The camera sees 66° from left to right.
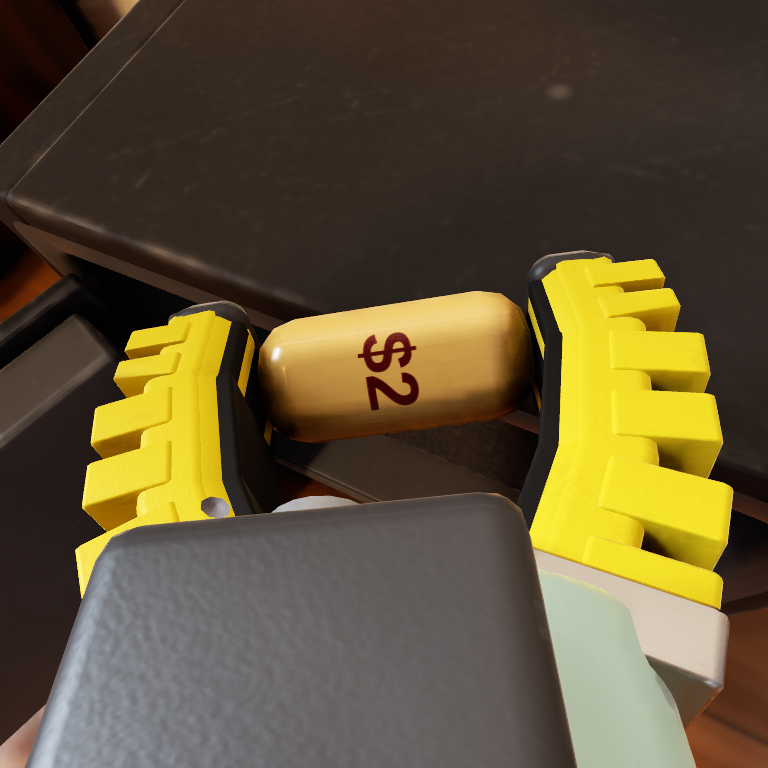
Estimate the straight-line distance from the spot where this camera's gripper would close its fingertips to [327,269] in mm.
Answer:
71

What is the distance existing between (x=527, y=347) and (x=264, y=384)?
55 millimetres

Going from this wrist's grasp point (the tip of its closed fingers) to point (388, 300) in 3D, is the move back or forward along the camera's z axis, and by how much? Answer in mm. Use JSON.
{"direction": "forward", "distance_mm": 52}

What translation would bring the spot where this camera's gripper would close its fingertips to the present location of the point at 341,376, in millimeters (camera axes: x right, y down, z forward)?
(-11, 4, -11)

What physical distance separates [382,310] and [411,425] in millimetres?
25

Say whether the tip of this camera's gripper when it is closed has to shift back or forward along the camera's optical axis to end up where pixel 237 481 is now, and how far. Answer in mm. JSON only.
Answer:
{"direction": "back", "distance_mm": 34}

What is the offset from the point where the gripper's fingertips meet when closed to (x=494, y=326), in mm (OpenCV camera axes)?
(20, -6, -14)

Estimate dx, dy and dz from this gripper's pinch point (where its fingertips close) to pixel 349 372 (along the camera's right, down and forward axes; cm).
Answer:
(-0.9, 0.3, -1.1)

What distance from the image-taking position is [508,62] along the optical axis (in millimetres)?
222

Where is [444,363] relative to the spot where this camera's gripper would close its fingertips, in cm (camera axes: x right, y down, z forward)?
(1.0, 0.1, -1.3)

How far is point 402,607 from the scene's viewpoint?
0.117 feet

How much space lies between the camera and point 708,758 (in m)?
0.362

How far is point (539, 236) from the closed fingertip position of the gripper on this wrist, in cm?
8.3

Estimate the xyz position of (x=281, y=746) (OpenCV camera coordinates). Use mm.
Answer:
(-6, 20, 32)

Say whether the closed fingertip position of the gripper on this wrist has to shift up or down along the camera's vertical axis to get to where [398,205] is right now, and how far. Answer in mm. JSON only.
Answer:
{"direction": "up", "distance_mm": 55}

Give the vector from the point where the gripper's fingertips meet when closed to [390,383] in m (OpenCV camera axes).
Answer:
(-0.001, 0.005, -0.012)

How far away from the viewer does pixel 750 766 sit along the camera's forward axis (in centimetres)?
35.7

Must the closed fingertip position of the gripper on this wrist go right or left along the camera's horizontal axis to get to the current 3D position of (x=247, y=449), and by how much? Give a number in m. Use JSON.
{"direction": "left", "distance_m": 0.027}

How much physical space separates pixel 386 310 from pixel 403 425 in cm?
2.4

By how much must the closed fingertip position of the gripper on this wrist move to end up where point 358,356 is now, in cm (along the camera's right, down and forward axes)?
(-0.7, 0.0, -1.2)
